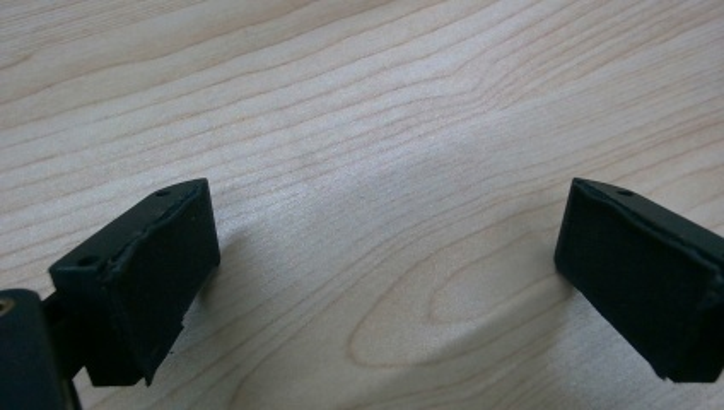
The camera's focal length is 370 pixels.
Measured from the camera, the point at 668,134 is 4.4 inches away.
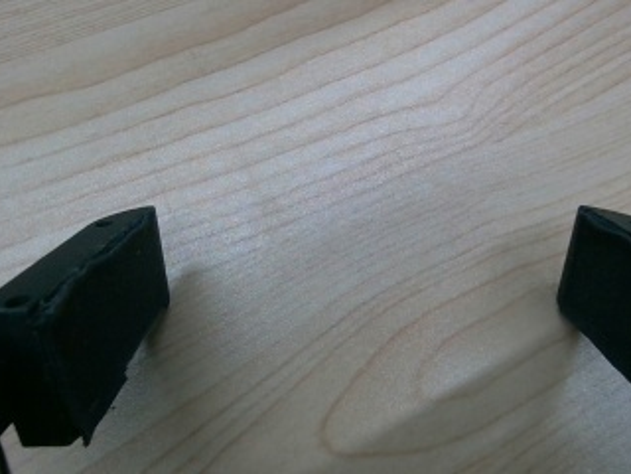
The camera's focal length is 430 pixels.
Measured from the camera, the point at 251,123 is 4.5 inches away.
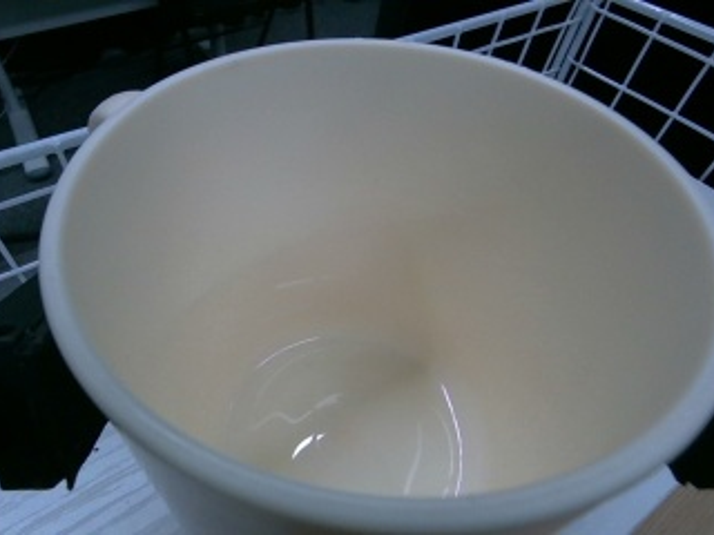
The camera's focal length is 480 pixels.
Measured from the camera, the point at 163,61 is 71.2 inches away.
